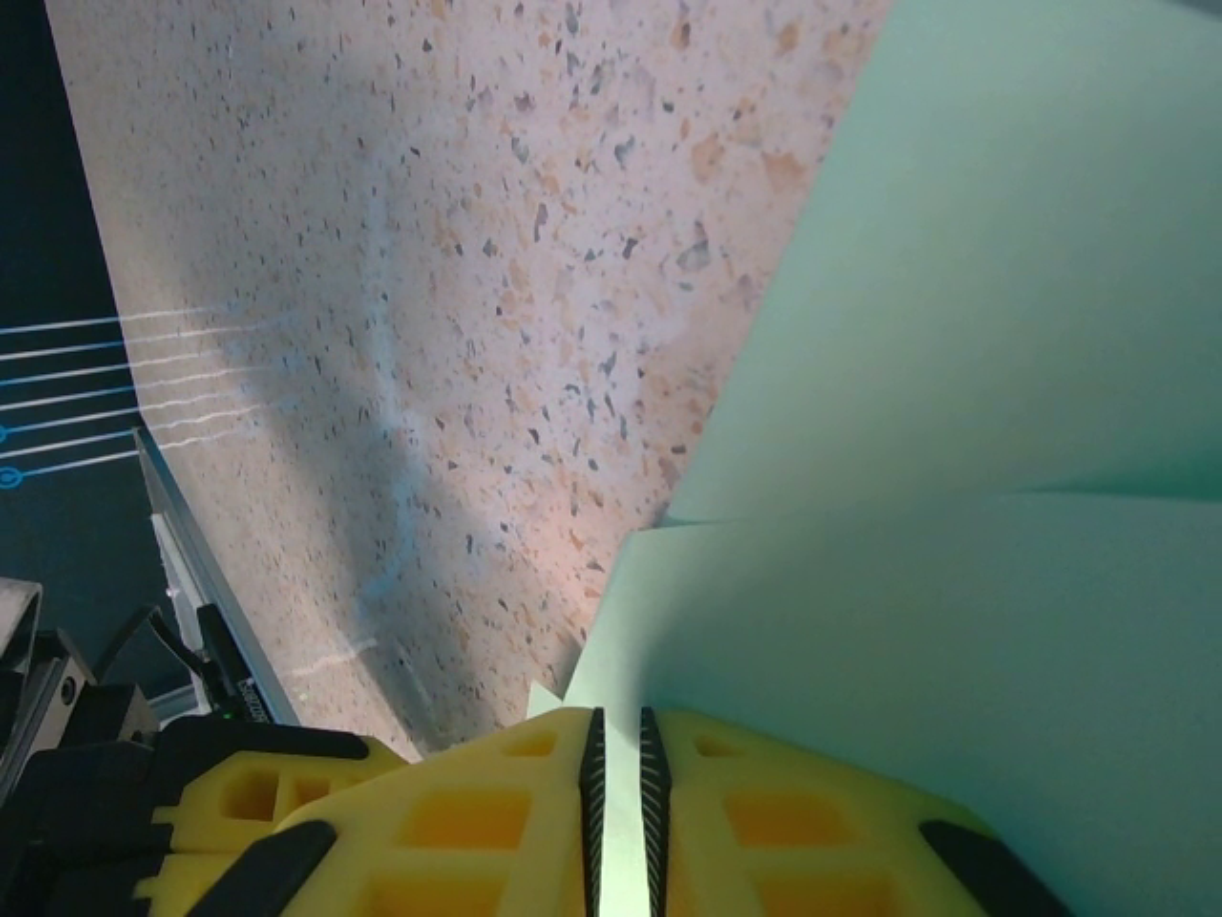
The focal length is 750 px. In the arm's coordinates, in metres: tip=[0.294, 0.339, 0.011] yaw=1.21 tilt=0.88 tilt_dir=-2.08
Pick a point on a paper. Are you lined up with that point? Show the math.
Paper: at (995, 383)
Going straight down, the gripper lands at: (650, 728)
Gap right in the image ≈ 0.035 m
Gap up in the image ≈ 0.051 m
Image right, in the arm's axes = (cos(yaw), sin(yaw)) = (cos(1.21), sin(1.21)) = (0.353, 0.936)
Image up, in the arm's axes = (-sin(yaw), cos(yaw)) = (-0.936, 0.353)
Move = gap right × image right + gap up × image up = 0.035 × (0.353, 0.936) + 0.051 × (-0.936, 0.353) = (-0.035, 0.051) m
New position = tip + move = (0.294, 0.339) + (-0.035, 0.051) = (0.259, 0.390) m
Distance to move = √((-0.035)² + 0.051²) = 0.062 m
Lined up (within 0.02 m)? 0.062 ≥ 0.02, so no
